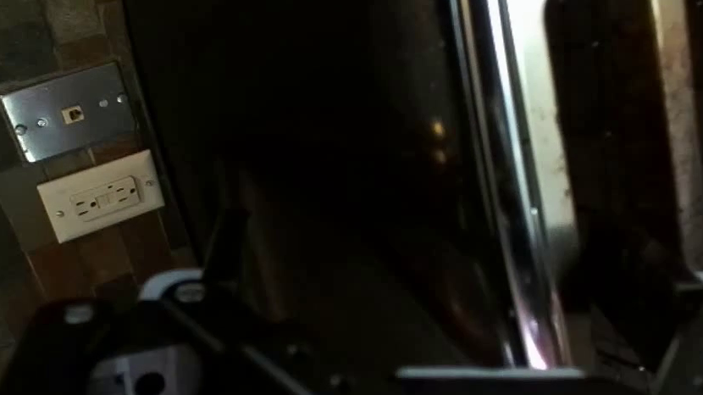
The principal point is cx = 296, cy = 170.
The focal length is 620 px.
Prompt: Where would the outlet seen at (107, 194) be in the camera's coordinate system (x right, y up, z backward)? Give x, y, z in meters.
Response: (-0.206, -0.027, -0.673)

